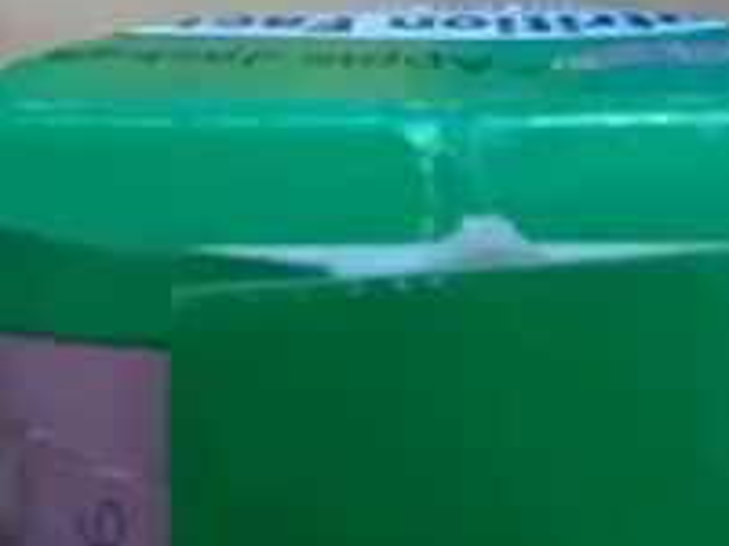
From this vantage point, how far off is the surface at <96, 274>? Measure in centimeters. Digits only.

5.5

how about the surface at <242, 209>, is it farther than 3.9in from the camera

No.

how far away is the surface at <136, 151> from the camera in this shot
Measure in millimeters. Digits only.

54

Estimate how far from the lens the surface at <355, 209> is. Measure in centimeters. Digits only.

5.3

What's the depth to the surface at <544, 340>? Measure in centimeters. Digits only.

5.0

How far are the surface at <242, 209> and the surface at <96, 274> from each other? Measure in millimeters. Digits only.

8

